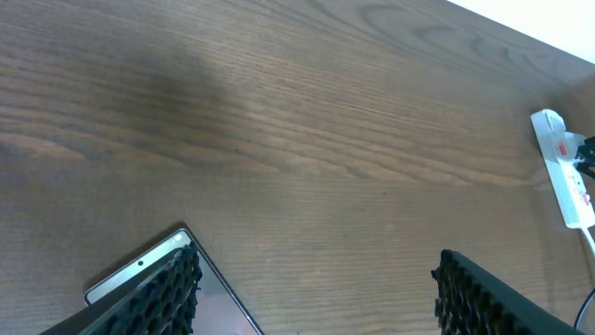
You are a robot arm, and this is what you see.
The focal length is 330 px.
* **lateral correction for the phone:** 0.081 m left.
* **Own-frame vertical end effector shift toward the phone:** Down.
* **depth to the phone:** 0.265 m.
